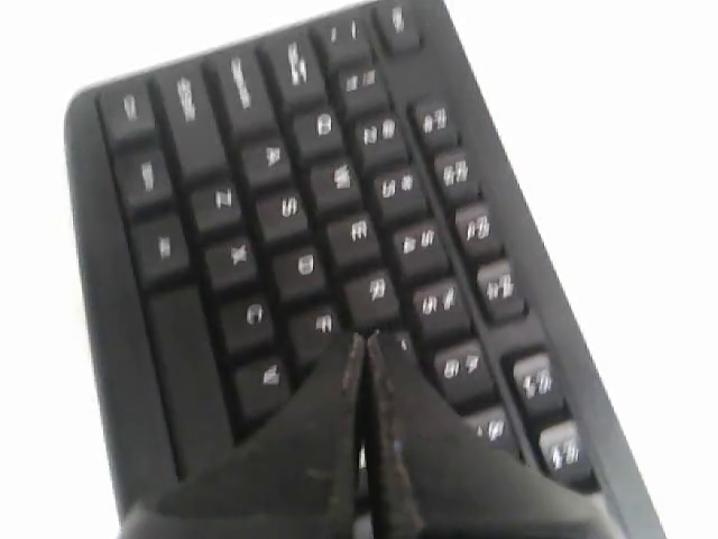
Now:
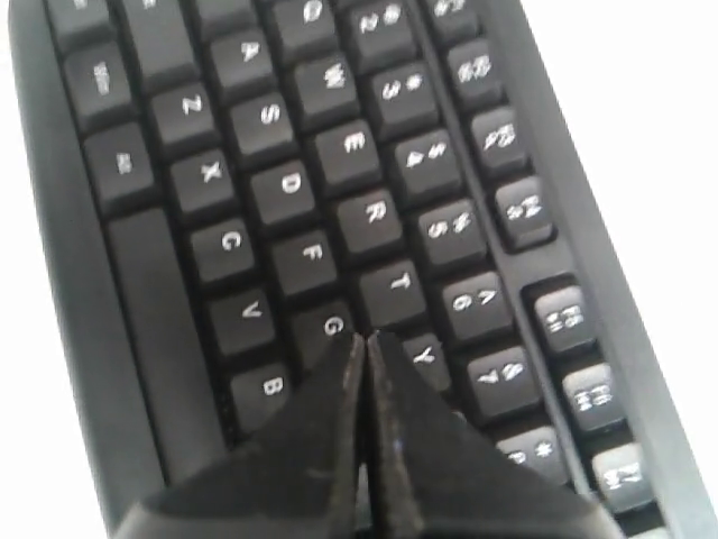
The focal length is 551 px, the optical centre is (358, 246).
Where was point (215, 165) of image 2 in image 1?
[242, 248]
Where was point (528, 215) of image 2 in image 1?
[505, 295]
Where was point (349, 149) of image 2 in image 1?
[355, 238]
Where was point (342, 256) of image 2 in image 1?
[349, 326]
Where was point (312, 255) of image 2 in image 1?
[323, 326]
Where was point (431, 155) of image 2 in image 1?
[423, 243]
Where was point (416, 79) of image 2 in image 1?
[409, 180]
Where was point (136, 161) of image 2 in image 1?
[174, 245]
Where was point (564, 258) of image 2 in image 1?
[535, 330]
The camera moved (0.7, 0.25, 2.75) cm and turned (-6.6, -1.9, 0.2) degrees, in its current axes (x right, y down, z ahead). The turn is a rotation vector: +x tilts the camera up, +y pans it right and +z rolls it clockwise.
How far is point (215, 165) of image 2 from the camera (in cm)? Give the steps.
Match in image 1: (242, 248)
Lens distortion: small
Corrected for the turn = (242, 248) rotated by (6.6, 1.9, -0.2) degrees = (260, 185)
Shift in x = 260 - 215 = 45 px
Pixels from centre = 260 - 358 = -98 px
Depth = (focal length × move right - pixels from centre × move ahead) / shift = (551 × 0.7 - (-98) × 2.75) / 45 = (385.7 - (-269.5)) / 45 = 655.2 / 45 = 14.6 cm
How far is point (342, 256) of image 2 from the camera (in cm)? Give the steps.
Match in image 1: (349, 326)
Lens distortion: small
Corrected for the turn = (349, 326) rotated by (6.6, 1.9, -0.2) degrees = (367, 262)
Shift in x = 367 - 342 = 25 px
Pixels from centre = 367 - 358 = 9 px
Depth = (focal length × move right - pixels from centre × move ahead) / shift = (551 × 0.7 - 9 × 2.75) / 25 = (385.7 - 24.75) / 25 = 360.95 / 25 = 14.4 cm
